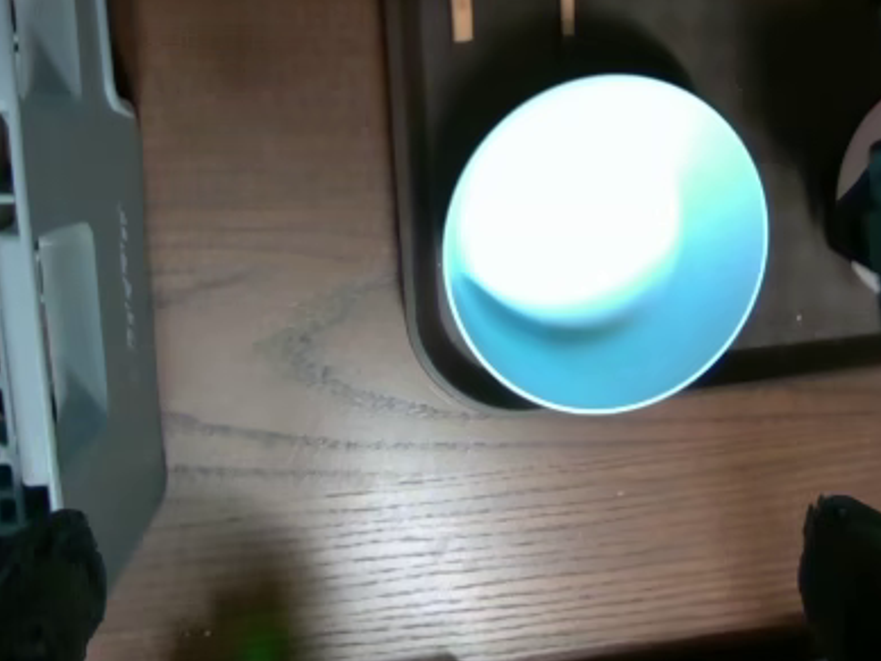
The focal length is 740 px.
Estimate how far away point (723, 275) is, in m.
0.279
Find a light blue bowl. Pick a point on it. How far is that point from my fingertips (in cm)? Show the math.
Where the fingertips would meet: pixel (429, 545), depth ≈ 9.5 cm
Light blue bowl: pixel (593, 339), depth ≈ 30.2 cm
Ahead = object depth − fingertip depth = 30.2 − 9.5 = 20.7 cm
Right of the fingertips ≈ 6.5 cm
Down from the fingertips ≈ -1.1 cm
Straight-line distance = √(ahead² + right² + down²) = √(20.7² + 6.5² + (-1.1)²) = 21.7 cm
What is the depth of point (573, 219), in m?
0.297
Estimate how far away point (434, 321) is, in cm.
30.0
